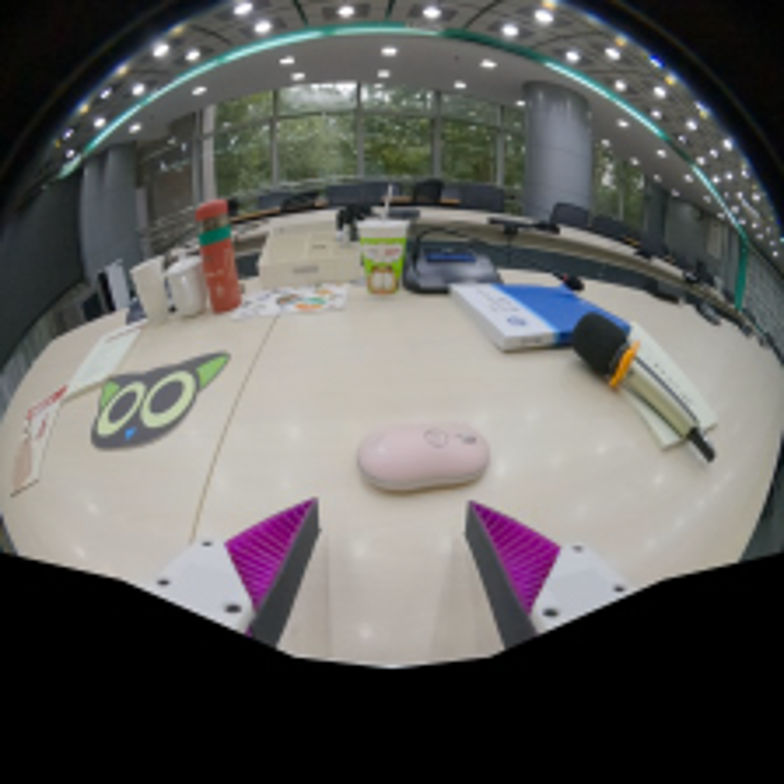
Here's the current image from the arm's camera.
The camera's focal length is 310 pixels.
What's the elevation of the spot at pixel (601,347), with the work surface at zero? approx. 4.8 centimeters
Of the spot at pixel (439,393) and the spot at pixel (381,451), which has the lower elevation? the spot at pixel (439,393)
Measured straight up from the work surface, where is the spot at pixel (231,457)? approx. 0.0 centimeters
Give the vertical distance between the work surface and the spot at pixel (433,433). approx. 3.1 centimeters
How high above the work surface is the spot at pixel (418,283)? approx. 1.8 centimeters
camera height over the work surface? approx. 20.4 centimeters
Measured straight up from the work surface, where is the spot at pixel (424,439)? approx. 3.2 centimeters
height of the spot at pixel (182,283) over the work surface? approx. 8.0 centimeters
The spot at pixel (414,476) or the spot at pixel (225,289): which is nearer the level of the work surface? the spot at pixel (414,476)
